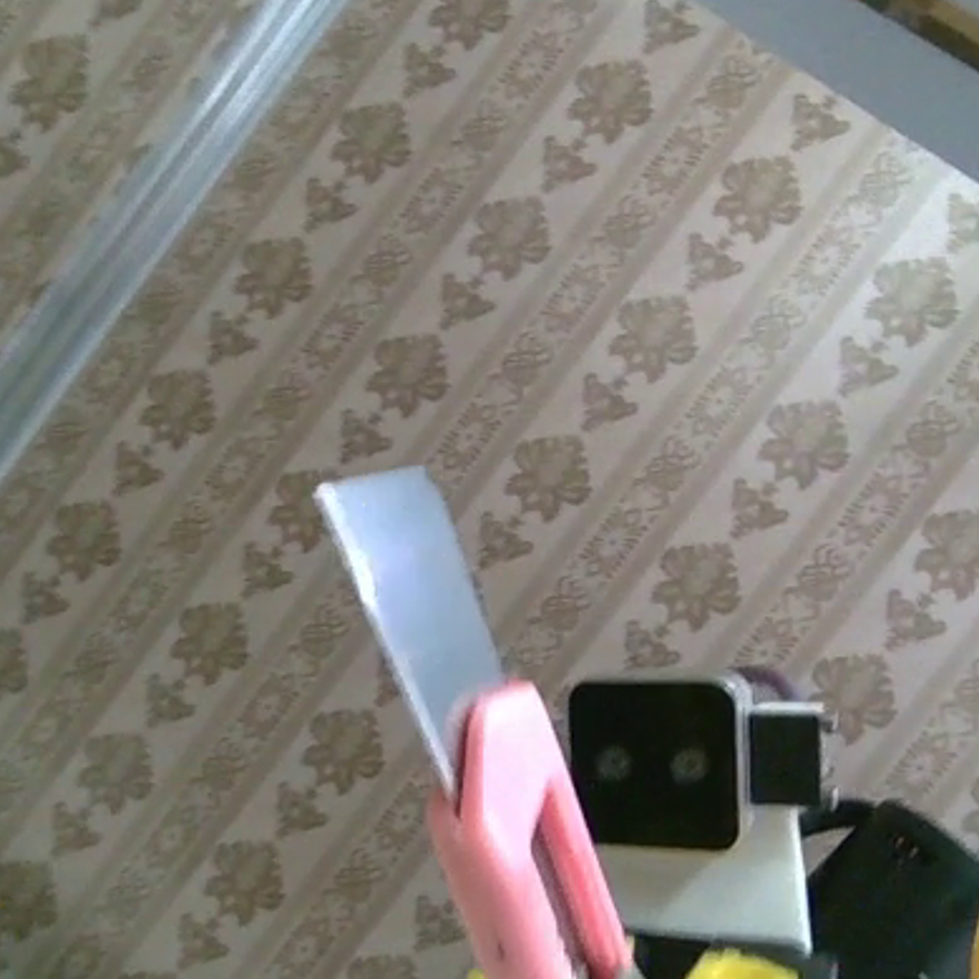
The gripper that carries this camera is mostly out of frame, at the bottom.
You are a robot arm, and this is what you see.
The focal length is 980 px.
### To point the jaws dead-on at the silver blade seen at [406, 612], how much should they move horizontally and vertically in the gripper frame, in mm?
It's 6 mm to the left and 28 mm up.

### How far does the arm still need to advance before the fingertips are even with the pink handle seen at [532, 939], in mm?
Estimated 16 mm.

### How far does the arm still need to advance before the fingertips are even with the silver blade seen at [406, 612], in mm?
Estimated 16 mm.

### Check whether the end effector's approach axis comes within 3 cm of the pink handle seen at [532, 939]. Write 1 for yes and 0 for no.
1

